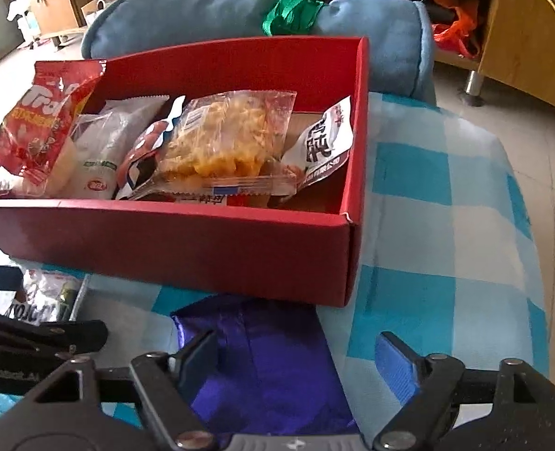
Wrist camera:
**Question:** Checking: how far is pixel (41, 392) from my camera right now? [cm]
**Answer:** I'd say 6.1 cm.

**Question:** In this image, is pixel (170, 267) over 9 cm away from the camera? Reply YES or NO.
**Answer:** YES

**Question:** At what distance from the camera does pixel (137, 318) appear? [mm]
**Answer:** I'd estimate 185 mm.

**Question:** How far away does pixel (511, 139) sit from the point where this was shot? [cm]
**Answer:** The camera is 66.6 cm from pixel (511, 139).

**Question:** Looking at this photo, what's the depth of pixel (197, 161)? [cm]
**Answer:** About 19.6 cm.

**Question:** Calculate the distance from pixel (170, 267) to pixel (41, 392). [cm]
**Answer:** Close to 11.4 cm.

